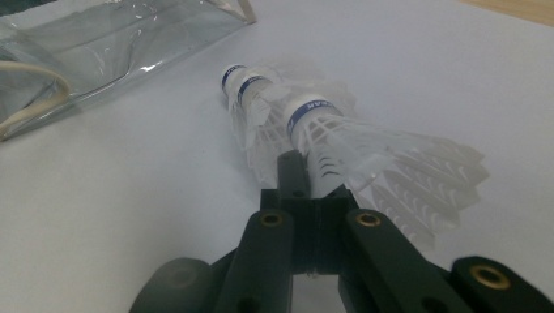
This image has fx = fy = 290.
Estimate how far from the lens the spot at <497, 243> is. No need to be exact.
13 centimeters
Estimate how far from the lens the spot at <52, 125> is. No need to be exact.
22 centimeters
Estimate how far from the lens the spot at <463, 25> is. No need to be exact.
24 centimeters
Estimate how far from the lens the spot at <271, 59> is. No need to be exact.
24 centimeters
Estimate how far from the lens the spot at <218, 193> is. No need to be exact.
16 centimeters
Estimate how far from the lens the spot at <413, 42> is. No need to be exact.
23 centimeters
